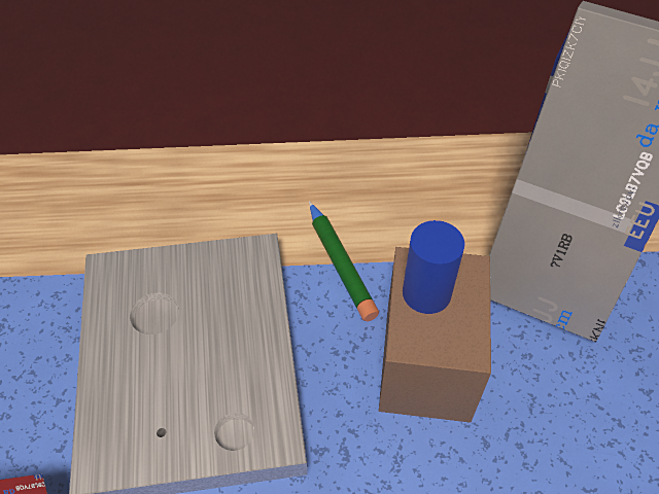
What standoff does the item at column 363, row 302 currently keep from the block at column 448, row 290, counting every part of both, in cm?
0.5
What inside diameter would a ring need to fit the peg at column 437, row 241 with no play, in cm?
2.4
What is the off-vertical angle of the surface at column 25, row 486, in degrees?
51
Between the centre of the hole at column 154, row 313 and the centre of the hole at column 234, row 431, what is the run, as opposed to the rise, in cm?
8.3
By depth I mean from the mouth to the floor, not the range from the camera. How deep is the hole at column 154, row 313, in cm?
0.7
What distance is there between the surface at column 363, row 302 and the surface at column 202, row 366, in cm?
9.7
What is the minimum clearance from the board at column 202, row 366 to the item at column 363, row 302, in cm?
2.5
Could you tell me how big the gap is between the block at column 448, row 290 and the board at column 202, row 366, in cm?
4.1
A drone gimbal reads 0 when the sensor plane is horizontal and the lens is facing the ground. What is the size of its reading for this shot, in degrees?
36
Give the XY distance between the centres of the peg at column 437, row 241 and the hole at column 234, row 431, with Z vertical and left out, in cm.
10.9
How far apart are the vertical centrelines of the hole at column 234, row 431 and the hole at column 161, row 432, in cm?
3.6
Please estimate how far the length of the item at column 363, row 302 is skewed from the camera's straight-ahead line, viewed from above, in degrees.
24
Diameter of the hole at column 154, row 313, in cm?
2.7
